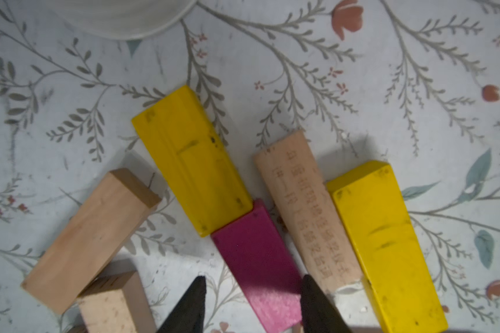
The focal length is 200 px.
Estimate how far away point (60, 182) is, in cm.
10.2
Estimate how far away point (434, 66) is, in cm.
9.3
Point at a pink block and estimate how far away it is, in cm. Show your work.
Pixel: (250, 244)
Edges: (237, 219), (296, 323)
Span in pixels = sqrt((296 - 237)**2 + (323 - 219)**2) = 120 px
Physical span ~ 5.9 cm
Distance = focal length * physical span / span in pixels = 200 * 5.9 / 120 = 9.8 cm
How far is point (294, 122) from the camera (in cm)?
9.7
